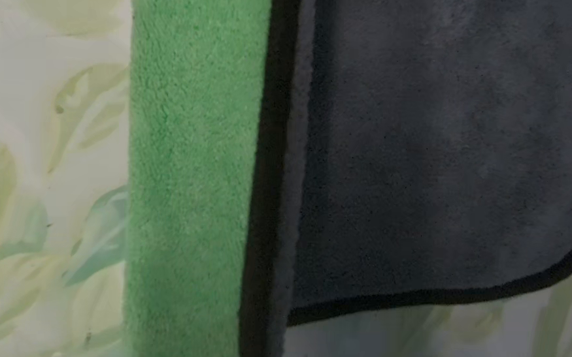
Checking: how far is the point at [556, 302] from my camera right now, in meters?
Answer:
0.238 m
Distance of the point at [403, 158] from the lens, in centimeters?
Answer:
18.4 cm
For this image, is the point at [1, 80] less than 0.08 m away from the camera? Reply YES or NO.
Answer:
NO
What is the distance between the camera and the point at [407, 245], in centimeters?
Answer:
19.2 cm
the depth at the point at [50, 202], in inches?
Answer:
5.8 in
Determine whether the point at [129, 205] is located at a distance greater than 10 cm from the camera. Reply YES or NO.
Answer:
YES
